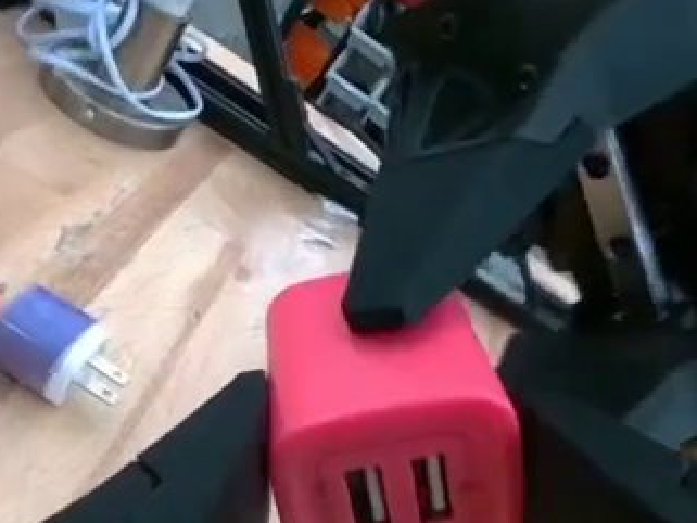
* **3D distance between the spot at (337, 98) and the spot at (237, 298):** 198 cm.
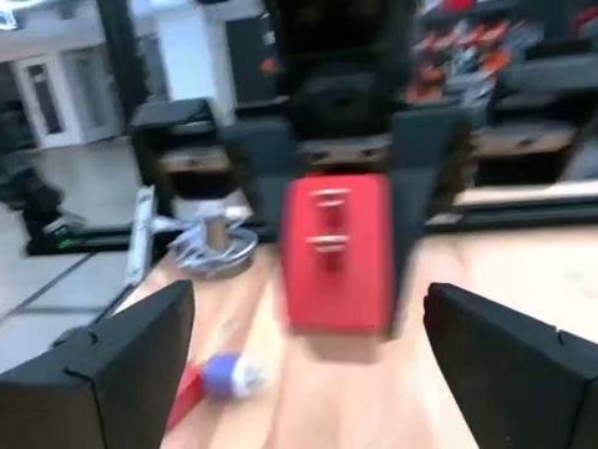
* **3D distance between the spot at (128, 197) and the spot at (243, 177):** 355 cm.
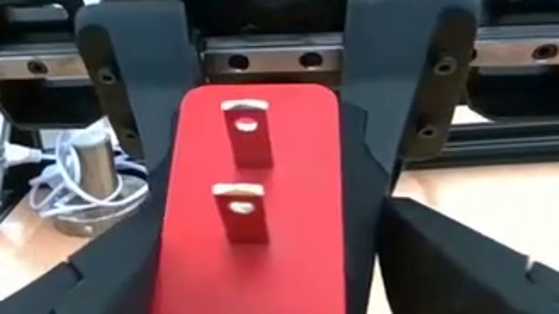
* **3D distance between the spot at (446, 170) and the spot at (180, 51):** 48 cm.
